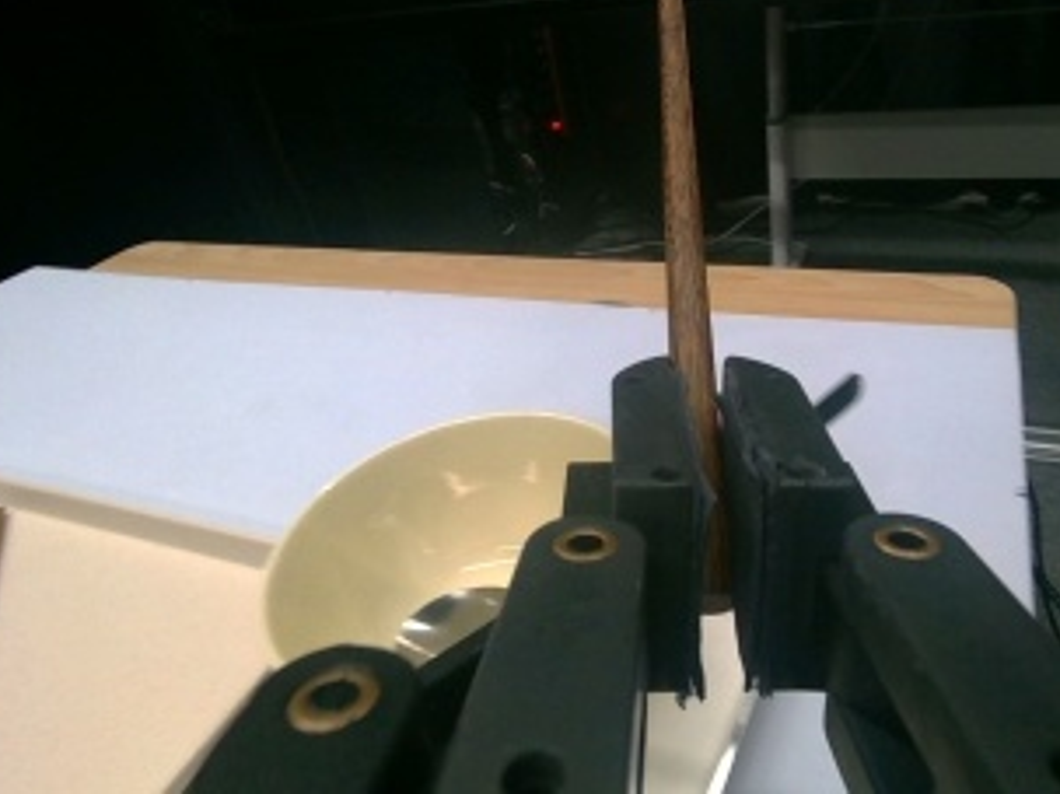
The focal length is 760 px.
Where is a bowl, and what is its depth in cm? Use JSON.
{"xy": [407, 533], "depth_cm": 27.1}
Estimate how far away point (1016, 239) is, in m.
1.859
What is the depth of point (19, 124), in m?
1.120
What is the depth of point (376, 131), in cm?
159.5
